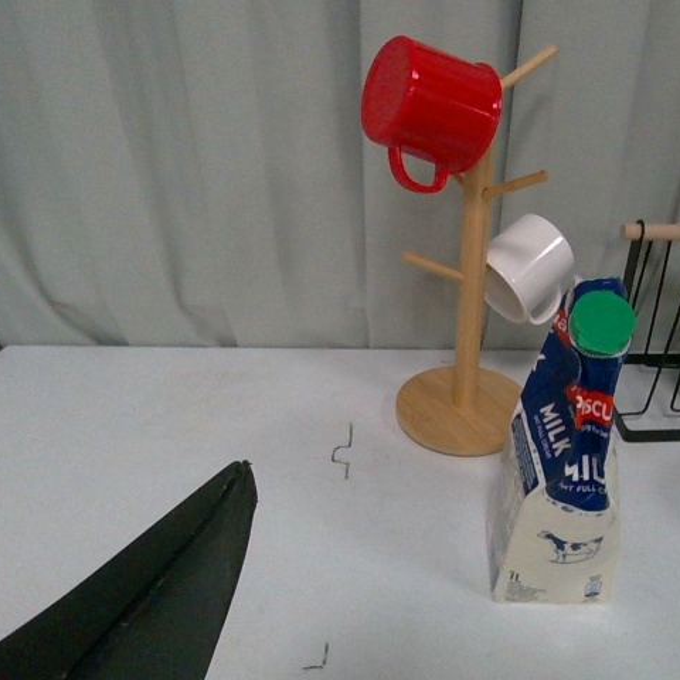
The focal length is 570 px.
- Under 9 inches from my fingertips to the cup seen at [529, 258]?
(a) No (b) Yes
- (a) No
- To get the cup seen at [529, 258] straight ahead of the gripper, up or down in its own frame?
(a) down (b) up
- (a) down
